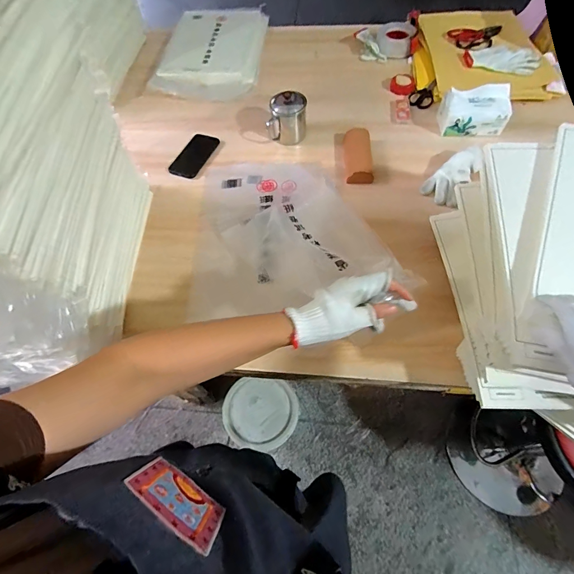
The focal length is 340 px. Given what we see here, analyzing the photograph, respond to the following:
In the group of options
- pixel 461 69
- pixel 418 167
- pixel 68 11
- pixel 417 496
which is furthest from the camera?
pixel 417 496

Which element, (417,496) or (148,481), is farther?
(417,496)

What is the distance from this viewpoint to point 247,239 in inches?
28.12

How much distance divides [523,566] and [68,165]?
5.217ft

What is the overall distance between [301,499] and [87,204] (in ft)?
1.864

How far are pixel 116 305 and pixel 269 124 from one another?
0.546 m

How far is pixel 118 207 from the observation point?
2.201ft

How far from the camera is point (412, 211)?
756mm

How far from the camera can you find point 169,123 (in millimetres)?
959

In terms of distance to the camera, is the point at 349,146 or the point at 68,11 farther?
the point at 349,146

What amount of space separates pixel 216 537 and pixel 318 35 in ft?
4.319

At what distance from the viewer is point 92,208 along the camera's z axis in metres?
0.561

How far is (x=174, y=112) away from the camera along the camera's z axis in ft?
3.188

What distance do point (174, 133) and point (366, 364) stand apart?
0.792m

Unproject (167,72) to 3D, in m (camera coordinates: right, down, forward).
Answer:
(-0.355, -0.639, 1.007)

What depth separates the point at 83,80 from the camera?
51.5 cm

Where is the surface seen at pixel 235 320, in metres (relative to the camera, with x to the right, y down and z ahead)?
(-0.062, 0.041, 0.411)

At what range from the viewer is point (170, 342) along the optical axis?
0.380 m

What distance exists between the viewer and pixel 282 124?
86.7cm

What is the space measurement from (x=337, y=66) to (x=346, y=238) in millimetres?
676

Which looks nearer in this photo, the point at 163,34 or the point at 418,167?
the point at 418,167

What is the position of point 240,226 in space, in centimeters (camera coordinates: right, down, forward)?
(-10.2, -13.1, 73.3)

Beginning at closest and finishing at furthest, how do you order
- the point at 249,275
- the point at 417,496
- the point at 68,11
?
the point at 68,11 → the point at 249,275 → the point at 417,496
